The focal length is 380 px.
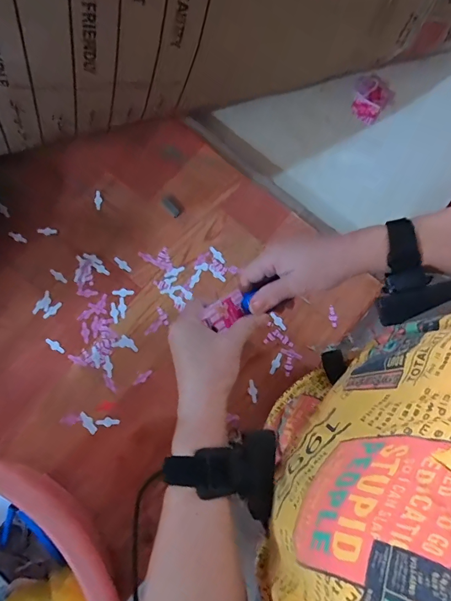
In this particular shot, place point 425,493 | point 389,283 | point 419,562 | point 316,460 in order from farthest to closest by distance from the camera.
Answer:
1. point 389,283
2. point 316,460
3. point 425,493
4. point 419,562

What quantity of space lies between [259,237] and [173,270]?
141mm

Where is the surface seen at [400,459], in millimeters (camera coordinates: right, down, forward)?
(95, 86, 209)

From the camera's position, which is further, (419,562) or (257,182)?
(257,182)

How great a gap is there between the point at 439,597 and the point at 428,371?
14.0cm

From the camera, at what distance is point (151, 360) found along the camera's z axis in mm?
544

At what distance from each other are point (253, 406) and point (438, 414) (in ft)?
1.075

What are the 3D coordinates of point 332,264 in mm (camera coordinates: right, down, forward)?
(105, -35, 376)

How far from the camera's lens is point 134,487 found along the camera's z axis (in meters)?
0.501

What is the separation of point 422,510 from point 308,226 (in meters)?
0.459

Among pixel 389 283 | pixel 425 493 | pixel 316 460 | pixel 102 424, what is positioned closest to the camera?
pixel 425 493

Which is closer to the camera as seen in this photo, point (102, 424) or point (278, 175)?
point (102, 424)

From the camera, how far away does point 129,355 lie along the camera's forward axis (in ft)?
1.784

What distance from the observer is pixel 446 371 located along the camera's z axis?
244 mm

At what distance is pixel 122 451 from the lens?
0.514 metres

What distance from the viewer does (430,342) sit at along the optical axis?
27.9 centimetres

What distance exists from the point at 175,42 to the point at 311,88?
294 millimetres

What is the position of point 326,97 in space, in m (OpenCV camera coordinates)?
(0.173, -0.347, 0.655)

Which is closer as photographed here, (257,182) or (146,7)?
(146,7)

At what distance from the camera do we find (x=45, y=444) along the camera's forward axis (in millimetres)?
511

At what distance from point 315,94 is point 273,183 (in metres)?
0.187

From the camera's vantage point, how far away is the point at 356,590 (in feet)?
0.569

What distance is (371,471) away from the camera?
8.44 inches
